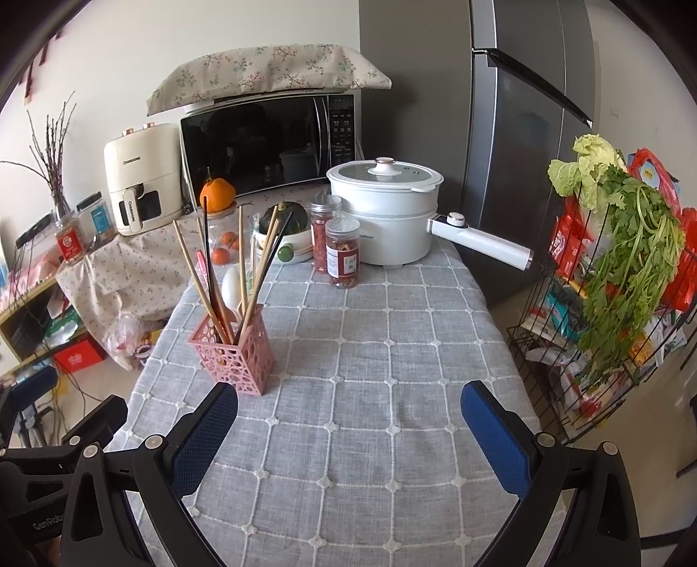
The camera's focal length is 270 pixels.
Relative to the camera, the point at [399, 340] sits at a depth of 0.395 m.
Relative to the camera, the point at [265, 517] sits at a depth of 0.204 m.
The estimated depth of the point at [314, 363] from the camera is 0.365 m.
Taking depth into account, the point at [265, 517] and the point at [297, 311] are 0.318 m apart.
